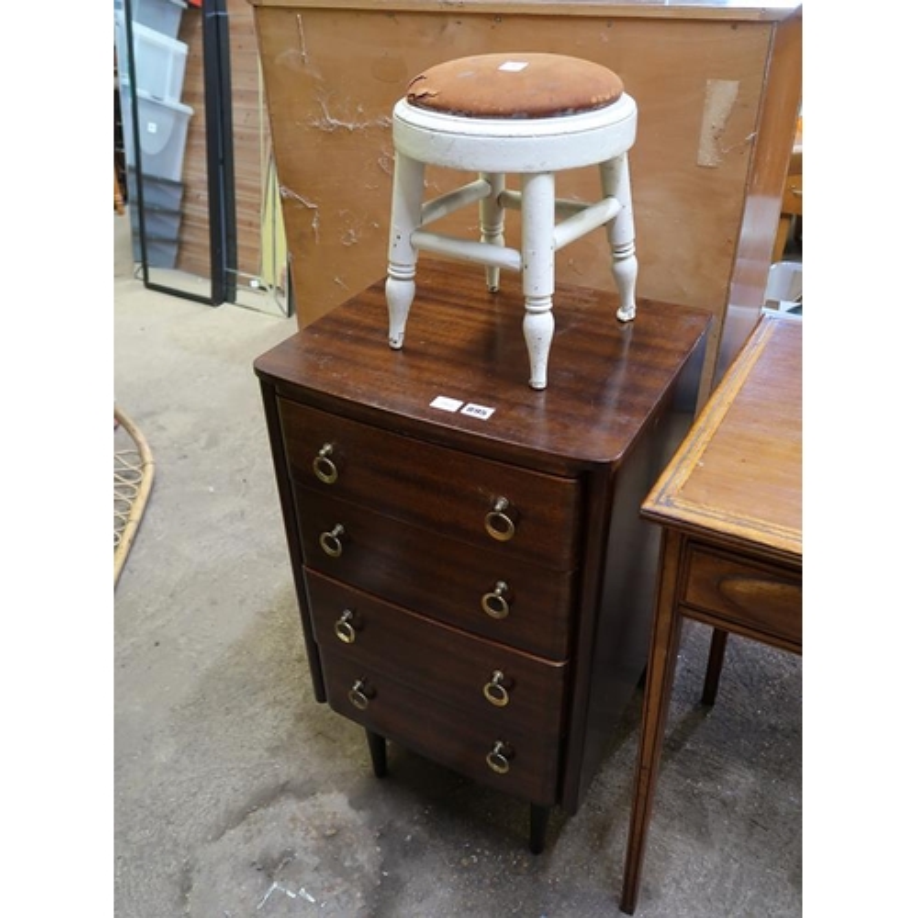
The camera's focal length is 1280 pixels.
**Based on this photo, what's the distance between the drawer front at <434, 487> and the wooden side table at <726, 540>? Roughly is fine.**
0.4 metres

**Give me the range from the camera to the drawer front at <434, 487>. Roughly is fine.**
1.6 metres

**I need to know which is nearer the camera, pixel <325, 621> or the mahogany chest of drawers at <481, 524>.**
the mahogany chest of drawers at <481, 524>

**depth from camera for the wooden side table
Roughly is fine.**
1.5 metres

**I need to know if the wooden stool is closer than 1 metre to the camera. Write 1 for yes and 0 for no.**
0

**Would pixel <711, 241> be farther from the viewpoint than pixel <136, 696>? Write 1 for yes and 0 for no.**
0

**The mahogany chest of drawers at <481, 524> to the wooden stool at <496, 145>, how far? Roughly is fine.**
0.5 metres

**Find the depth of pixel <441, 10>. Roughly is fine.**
2.0 metres

